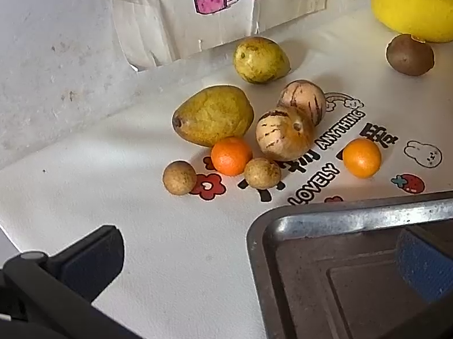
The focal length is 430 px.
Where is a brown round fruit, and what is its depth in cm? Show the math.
Location: (283, 131)
Opposite edges: (255, 133), (313, 133)
Size in the image = 313 - 255 = 58 px
True size ≈ 5.1 cm
Depth = focal length * true size / size in the image = 430 * 5.1 / 58 = 37.8 cm
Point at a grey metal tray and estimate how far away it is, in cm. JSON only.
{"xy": [324, 271], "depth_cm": 28.1}
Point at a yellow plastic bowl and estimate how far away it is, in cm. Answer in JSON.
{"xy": [427, 14], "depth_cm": 57.9}
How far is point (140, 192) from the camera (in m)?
0.330
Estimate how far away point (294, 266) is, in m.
0.282
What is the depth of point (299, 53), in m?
0.564
